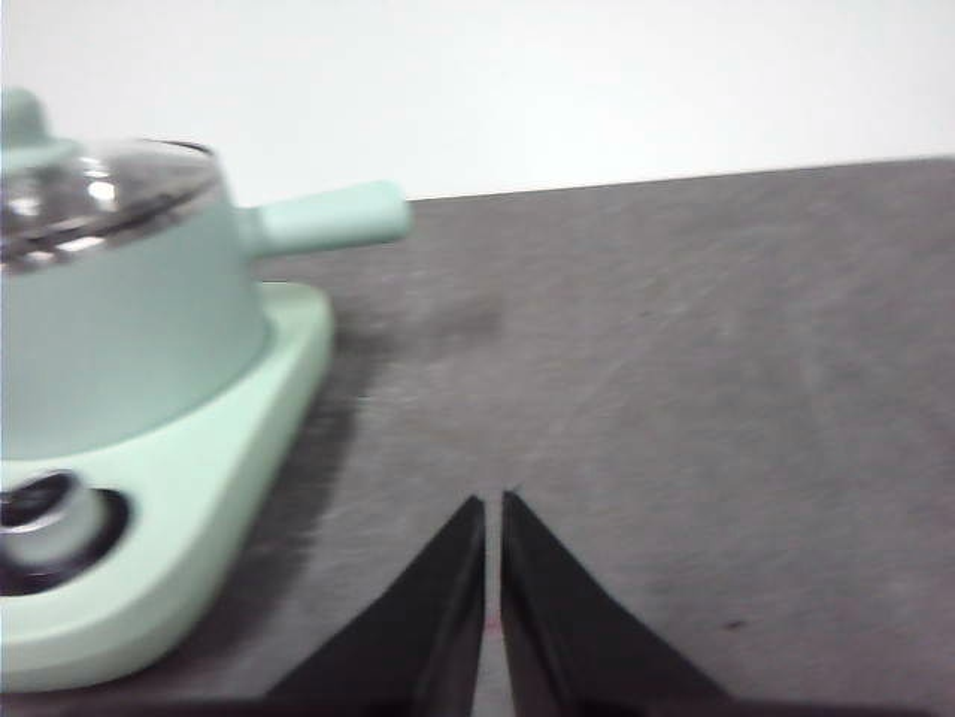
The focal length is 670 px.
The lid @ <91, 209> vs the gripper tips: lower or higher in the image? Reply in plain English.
In the image, the lid @ <91, 209> appears higher than the gripper tips.

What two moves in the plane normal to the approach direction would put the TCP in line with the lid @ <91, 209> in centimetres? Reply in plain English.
To line the gripper up with the lid @ <91, 209>, it should move 15.5 centimeters left and 3.0 centimeters up.

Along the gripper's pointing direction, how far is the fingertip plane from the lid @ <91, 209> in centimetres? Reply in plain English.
The lid @ <91, 209> lies ahead of the gripper tips, along the gripper axis, by 16.2 centimeters.

